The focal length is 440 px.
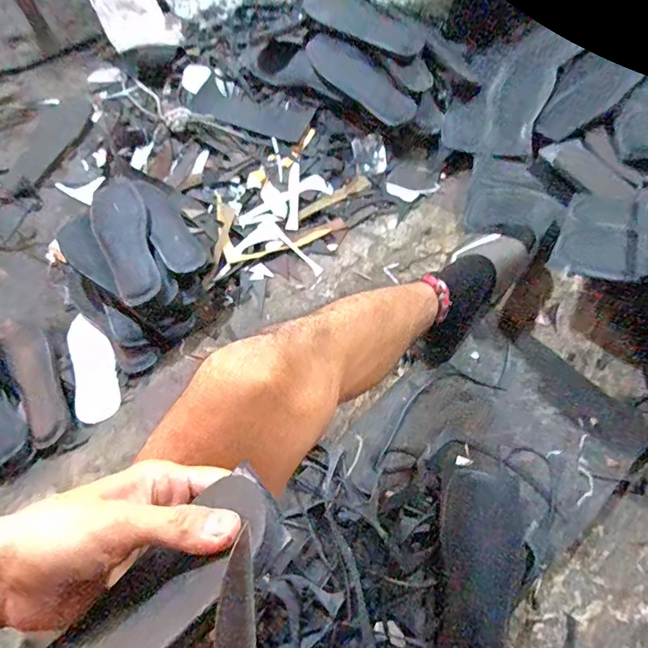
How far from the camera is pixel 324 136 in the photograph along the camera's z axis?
85.8 centimetres

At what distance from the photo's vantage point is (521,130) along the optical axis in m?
0.79

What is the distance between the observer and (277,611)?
0.51m

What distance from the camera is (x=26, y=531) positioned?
8.60 inches

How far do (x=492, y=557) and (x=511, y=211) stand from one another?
52.6 cm

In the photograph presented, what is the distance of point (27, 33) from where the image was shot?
105.6cm

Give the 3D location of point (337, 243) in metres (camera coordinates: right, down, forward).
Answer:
(0.024, -0.145, 0.793)

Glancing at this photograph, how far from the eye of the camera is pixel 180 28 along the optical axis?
3.365 feet

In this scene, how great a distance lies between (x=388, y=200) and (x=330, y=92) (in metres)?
0.26

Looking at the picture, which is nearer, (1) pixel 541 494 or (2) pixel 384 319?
(2) pixel 384 319

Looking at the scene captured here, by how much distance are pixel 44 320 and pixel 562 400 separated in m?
0.85

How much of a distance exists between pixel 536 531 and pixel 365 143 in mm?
702

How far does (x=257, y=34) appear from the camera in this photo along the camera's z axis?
0.98 m

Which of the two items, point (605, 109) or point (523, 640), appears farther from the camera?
point (605, 109)

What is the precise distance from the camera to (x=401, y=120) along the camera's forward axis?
84.8cm

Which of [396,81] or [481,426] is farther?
[396,81]

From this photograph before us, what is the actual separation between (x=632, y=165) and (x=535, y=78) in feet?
0.84

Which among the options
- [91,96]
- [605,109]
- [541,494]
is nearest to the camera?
[541,494]

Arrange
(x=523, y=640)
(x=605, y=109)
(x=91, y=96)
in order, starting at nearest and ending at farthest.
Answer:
(x=523, y=640) → (x=605, y=109) → (x=91, y=96)

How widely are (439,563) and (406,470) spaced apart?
0.368 ft

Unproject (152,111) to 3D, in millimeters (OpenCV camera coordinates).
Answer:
(-355, -441, 916)

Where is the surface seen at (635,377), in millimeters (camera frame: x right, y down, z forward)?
(455, 78, 645)

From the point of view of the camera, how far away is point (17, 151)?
0.96 meters
